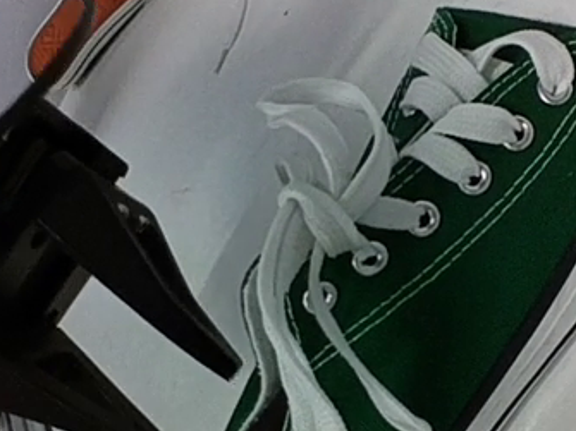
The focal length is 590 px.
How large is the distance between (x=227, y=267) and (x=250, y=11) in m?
0.174

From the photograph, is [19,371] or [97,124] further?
[97,124]

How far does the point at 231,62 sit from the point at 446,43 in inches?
8.55

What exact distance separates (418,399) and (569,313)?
0.157ft

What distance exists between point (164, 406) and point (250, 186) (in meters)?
0.124

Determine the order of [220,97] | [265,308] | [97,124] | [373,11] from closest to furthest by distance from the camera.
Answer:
[265,308] → [373,11] → [220,97] → [97,124]

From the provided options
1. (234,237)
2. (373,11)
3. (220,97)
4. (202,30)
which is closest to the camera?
(373,11)

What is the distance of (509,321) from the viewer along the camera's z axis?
0.145m

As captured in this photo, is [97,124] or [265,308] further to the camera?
[97,124]

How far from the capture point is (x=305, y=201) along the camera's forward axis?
139 millimetres

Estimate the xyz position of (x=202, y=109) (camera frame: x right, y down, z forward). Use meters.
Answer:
(-0.054, -0.067, 0.368)

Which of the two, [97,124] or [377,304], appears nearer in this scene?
[377,304]

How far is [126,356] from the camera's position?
1.130ft

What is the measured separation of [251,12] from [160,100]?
0.098m

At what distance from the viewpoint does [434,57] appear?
165 mm

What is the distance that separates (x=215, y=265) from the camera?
30.1cm

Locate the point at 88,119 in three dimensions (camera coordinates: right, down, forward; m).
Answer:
(-0.186, -0.092, 0.532)

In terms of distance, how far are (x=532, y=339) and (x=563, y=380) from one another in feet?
0.082

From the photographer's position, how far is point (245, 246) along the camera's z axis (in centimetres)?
28.8

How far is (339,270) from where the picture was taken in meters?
0.157

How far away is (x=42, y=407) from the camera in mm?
172

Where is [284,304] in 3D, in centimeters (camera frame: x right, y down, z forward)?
(-0.1, 2.1, 14.0)

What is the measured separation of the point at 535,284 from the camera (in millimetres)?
144
